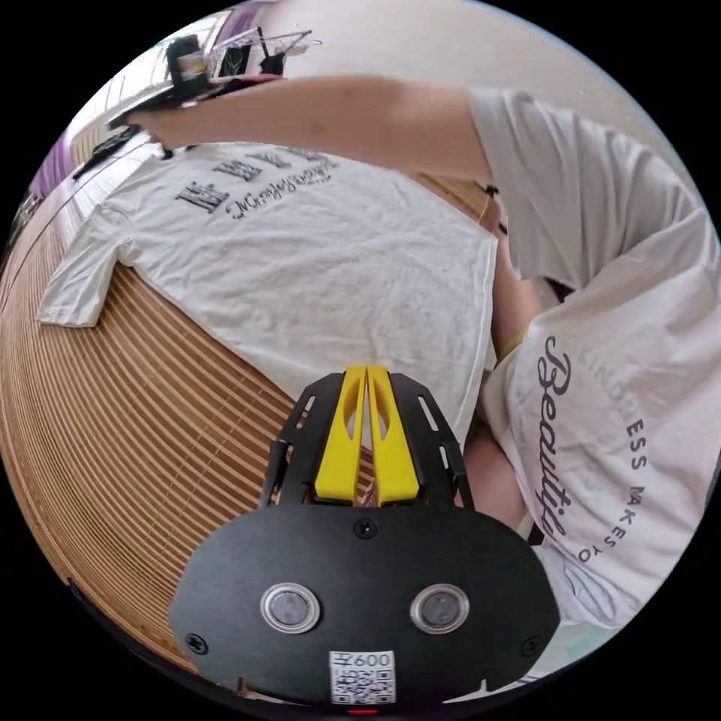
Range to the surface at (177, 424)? about 21.6 cm
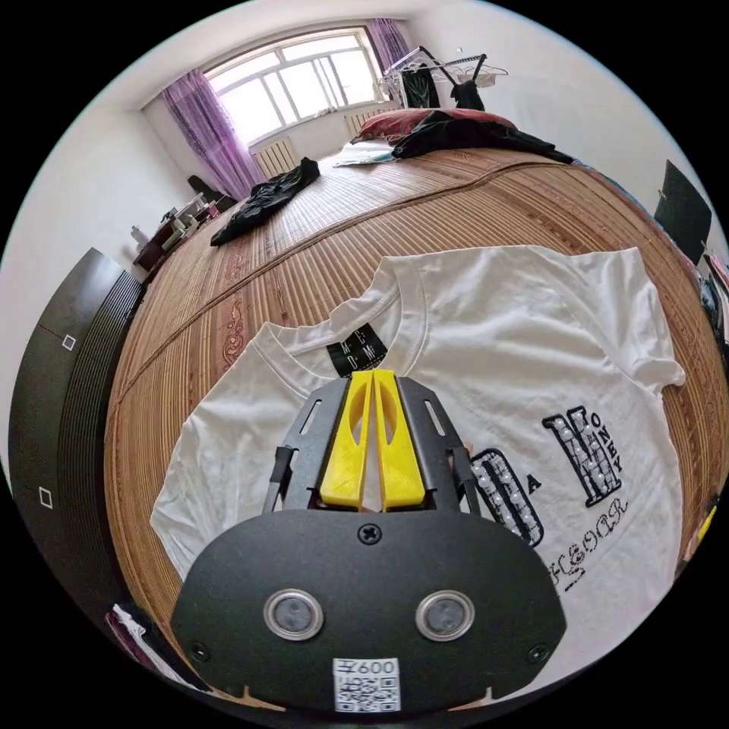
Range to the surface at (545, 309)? about 29.2 cm
